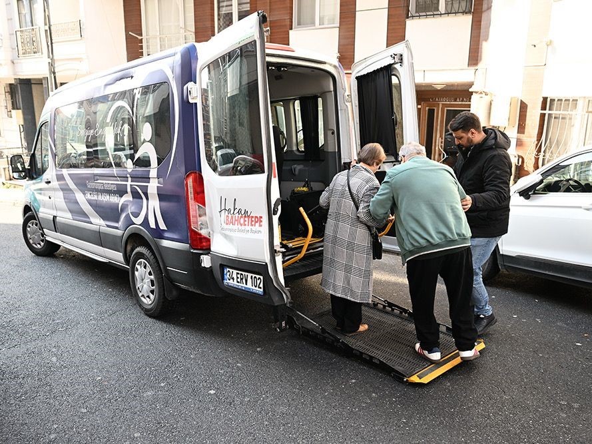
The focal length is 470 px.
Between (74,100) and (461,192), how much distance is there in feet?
14.4

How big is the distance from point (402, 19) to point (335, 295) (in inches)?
334

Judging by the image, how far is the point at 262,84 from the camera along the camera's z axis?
3177 mm

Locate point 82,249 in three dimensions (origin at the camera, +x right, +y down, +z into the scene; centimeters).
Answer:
(-260, 34, 565)

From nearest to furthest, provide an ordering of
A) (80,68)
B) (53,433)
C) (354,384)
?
(53,433), (354,384), (80,68)

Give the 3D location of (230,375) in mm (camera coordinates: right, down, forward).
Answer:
(-500, 1162, 3537)

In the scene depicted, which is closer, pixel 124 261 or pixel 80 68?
pixel 124 261

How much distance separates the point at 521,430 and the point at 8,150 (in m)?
20.3

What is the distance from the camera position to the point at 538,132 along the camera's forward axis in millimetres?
9105

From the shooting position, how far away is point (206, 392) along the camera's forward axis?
330 centimetres

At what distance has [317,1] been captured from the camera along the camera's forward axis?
11437mm

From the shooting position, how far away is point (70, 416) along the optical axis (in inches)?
119

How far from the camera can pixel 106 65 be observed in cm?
1483

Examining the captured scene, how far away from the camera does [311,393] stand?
3.27 metres

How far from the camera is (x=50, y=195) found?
605 cm

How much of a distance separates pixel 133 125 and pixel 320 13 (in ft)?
27.8

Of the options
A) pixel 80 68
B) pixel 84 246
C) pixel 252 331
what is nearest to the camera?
pixel 252 331

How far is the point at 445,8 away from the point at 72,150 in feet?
27.0

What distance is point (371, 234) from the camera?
150 inches

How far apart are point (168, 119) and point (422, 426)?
306 cm

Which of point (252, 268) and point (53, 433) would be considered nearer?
point (53, 433)

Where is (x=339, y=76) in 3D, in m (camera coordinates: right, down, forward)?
(0.44, -1.50, 4.80)

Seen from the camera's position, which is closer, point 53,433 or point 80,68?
point 53,433
